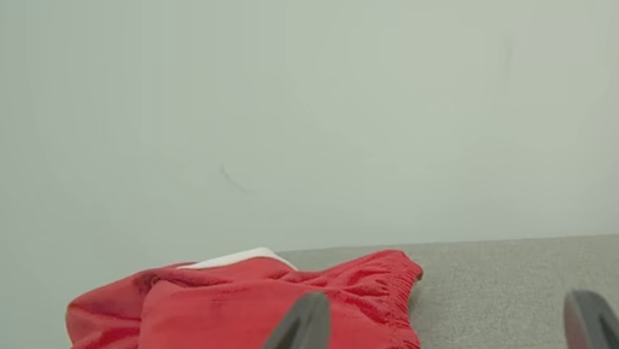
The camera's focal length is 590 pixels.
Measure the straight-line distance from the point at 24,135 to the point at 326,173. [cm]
Approx. 36.3 centimeters
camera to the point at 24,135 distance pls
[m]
Approx. 0.785 meters
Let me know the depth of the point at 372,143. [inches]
Approx. 25.9 inches
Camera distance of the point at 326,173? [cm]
Approx. 68.2 centimeters
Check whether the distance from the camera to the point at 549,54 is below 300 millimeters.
No
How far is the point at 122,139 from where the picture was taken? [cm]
Approx. 74.7 centimeters
